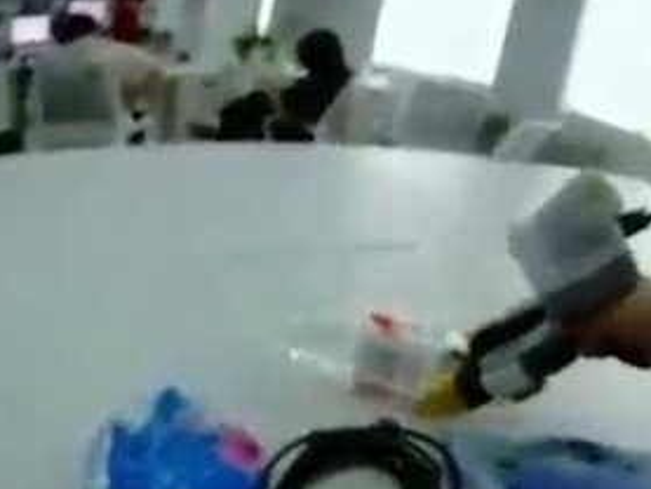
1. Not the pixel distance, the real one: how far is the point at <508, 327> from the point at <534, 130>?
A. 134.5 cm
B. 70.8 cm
A.
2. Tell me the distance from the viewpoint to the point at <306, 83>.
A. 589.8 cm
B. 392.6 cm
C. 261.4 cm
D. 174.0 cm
C.
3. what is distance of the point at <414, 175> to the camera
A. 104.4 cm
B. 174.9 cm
A.
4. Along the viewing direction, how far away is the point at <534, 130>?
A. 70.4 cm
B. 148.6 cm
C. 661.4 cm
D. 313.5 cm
B.
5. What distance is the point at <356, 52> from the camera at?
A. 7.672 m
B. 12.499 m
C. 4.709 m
C.
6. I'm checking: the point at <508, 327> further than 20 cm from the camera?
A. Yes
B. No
A.
